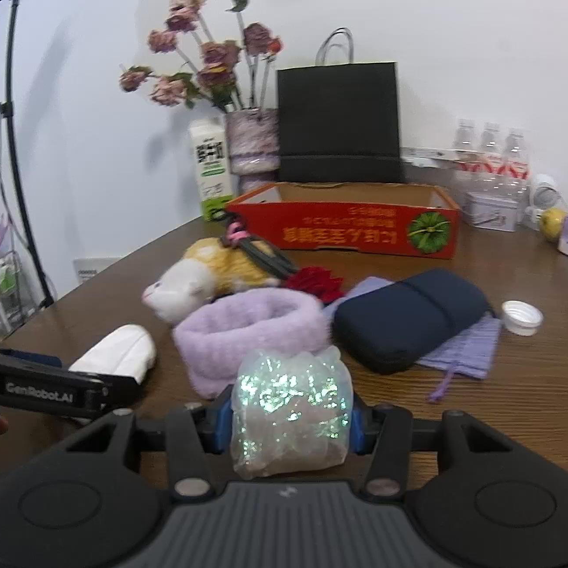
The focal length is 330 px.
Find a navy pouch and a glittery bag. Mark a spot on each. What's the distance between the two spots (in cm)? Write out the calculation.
Navy pouch: at (388, 326), depth: about 21.7 cm
Glittery bag: at (291, 405), depth: about 11.1 cm
Difference in the image plane: about 7.2 cm
Depth difference = 21.7 - 11.1 = 10.6 cm
Total distance = sqrt(difference in the image plane^2 + depth difference^2) = sqrt(7.2^2 + 10.6^2) = 12.8 cm
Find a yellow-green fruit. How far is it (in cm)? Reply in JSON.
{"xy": [551, 217], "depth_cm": 44.8}
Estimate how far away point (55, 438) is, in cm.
17.5
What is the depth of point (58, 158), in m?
0.913
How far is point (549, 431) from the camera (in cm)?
14.9
